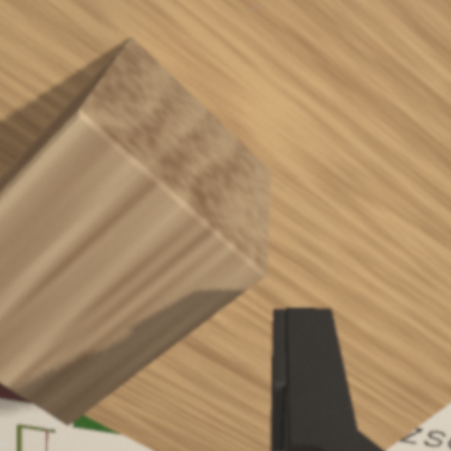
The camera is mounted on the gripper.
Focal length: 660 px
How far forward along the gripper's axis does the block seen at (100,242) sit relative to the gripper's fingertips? 1.9 cm
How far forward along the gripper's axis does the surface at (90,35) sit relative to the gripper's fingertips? 7.2 cm
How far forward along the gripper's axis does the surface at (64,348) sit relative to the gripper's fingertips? 1.8 cm
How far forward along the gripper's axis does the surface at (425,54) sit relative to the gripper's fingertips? 7.1 cm
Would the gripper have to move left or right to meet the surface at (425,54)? right
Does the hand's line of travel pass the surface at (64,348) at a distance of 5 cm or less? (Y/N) Y
